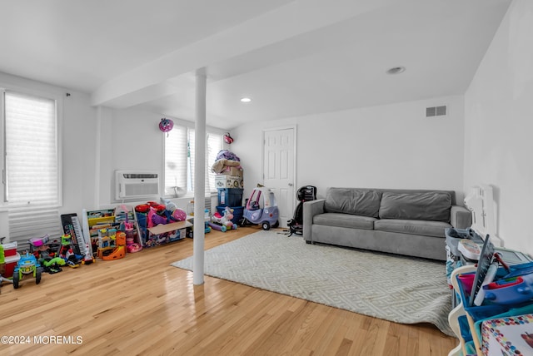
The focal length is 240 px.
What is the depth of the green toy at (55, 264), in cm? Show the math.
Edges: (42, 267), (66, 263)
Actual size ~ 28.8 cm
Apparent size = sqrt((66 - 42)**2 + (267 - 263)**2) = 24 px
Distance = focal length * actual size / apparent size = 240 * 28.8 / 24 = 288.0 cm
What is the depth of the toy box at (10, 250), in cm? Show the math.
Edges: (10, 242), (10, 256)
Actual size ~ 16.5 cm
Apparent size = 256 - 242 = 14 px
Distance = focal length * actual size / apparent size = 240 * 16.5 / 14 = 282.9 cm
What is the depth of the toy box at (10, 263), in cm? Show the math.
Edges: (17, 252), (7, 277)
Actual size ~ 29.9 cm
Apparent size = sqrt((17 - 7)**2 + (277 - 252)**2) = 27 px
Distance = focal length * actual size / apparent size = 240 * 29.9 / 27 = 265.8 cm
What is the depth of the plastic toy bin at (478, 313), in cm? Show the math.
Edges: (456, 274), (524, 305)
Actual size ~ 27.2 cm
Apparent size = sqrt((524 - 456)**2 + (305 - 274)**2) = 75 px
Distance = focal length * actual size / apparent size = 240 * 27.2 / 75 = 87.0 cm
